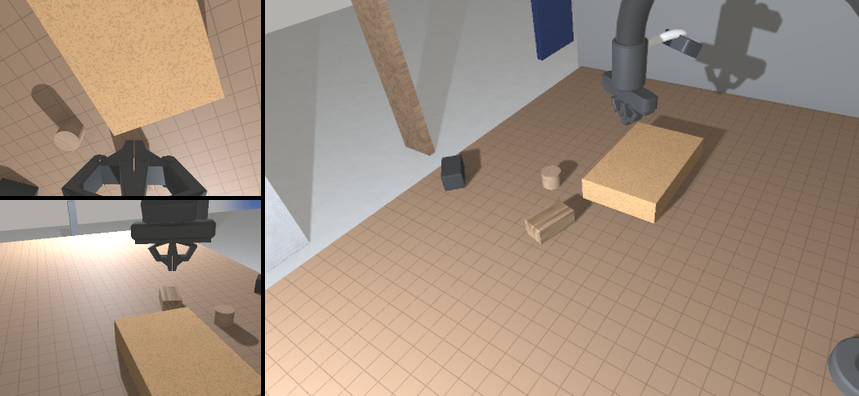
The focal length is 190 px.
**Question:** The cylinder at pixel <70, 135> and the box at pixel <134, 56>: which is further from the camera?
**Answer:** The cylinder

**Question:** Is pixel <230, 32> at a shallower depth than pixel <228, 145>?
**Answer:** Yep

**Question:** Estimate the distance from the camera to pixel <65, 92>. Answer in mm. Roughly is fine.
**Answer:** 294 millimeters

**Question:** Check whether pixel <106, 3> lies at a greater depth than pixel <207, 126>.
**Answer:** Nope

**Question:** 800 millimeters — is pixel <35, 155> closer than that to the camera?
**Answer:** Yep

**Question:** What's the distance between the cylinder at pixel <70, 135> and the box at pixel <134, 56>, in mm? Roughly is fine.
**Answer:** 160 millimeters

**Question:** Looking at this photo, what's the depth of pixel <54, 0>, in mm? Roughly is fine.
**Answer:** 191 millimeters

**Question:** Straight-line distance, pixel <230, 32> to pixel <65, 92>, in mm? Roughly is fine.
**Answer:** 240 millimeters

